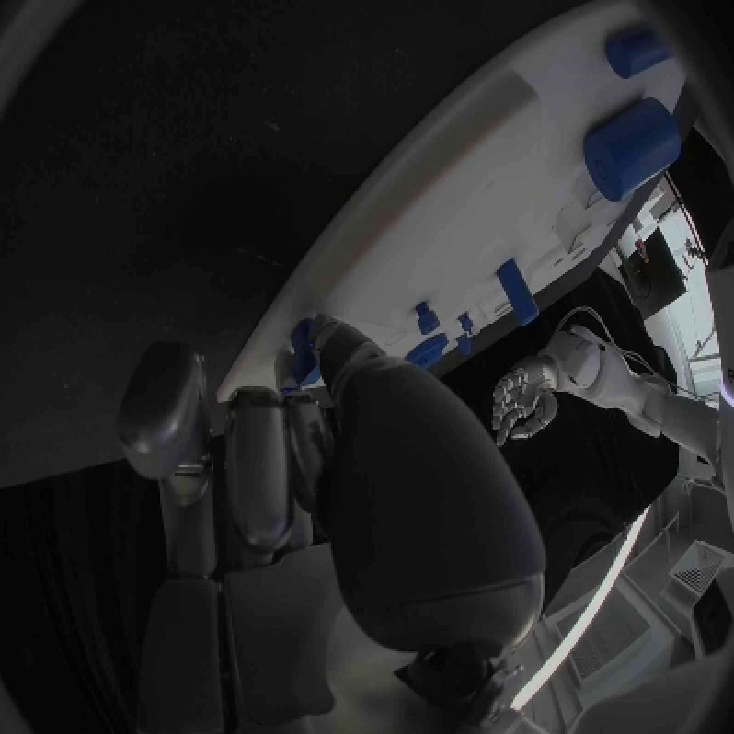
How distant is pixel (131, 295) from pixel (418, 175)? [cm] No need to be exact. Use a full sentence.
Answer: Taking depth into account, pixel (418, 175) and pixel (131, 295) are 12cm apart.
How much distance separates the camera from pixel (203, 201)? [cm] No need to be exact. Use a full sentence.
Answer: Along the camera's viewing axis, pixel (203, 201) is 6cm out.
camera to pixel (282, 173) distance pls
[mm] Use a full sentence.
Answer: The camera is separated from pixel (282, 173) by 72mm.
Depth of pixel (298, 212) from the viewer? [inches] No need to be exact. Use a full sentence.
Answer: The z-distance from the camera to pixel (298, 212) is 3in.
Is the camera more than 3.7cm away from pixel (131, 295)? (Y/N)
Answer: Y.
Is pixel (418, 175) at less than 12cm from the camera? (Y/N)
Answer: Y.
